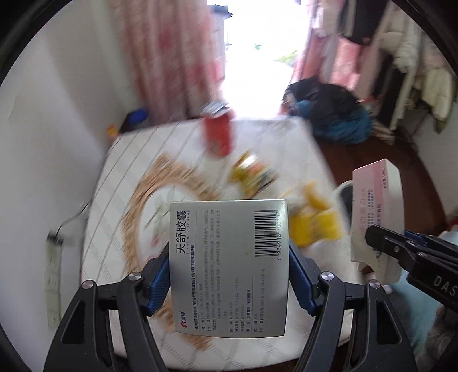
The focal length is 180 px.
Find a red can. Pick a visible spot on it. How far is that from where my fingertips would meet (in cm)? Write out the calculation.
Where the fingertips would meet: at (229, 240), depth ~ 13.1 cm
Red can: at (217, 115), depth ~ 29.6 cm
Forward = object depth - fingertip depth = 29.6 - 13.1 = 16.5 cm
Right of the fingertips ~ -2.3 cm
Down from the fingertips ~ -17.9 cm
Total distance = sqrt(forward**2 + right**2 + down**2) = sqrt(16.5**2 + (-2.3)**2 + (-17.9)**2) = 24.5 cm
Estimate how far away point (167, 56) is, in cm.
69.1
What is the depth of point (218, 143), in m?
0.353
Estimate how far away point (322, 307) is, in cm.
5.6
